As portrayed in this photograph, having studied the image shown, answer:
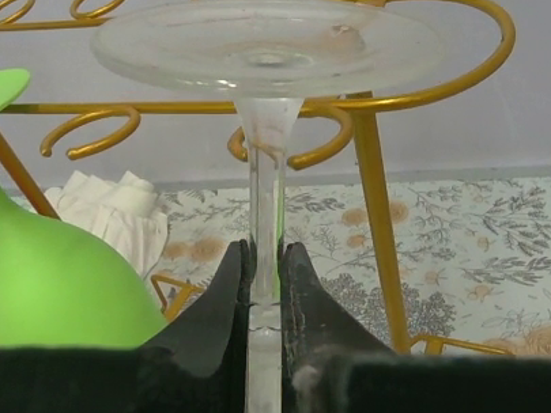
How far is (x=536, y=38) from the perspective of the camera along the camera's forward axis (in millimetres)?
534

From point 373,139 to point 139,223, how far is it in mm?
458

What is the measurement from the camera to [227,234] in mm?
639

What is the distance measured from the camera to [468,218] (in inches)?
22.47

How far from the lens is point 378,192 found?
8.99 inches

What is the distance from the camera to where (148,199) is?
0.652 metres

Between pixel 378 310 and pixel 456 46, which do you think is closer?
pixel 378 310

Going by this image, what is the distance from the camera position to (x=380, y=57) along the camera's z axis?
0.425 feet

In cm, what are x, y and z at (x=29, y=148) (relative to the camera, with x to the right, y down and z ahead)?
(-37.0, -8.7, 79.1)

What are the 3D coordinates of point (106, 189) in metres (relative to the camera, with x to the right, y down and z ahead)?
(-0.212, -0.022, 0.667)

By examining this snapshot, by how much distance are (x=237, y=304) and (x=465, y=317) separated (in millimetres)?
426

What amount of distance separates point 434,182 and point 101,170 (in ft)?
1.566

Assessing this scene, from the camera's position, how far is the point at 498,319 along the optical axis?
0.469m

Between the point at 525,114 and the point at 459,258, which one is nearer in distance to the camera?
the point at 459,258

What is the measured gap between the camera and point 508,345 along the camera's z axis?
0.449m

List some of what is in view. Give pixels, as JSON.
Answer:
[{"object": "clear glass wine glass", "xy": [267, 45]}]

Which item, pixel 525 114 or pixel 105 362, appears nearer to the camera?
pixel 105 362

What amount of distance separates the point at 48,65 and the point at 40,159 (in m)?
0.176
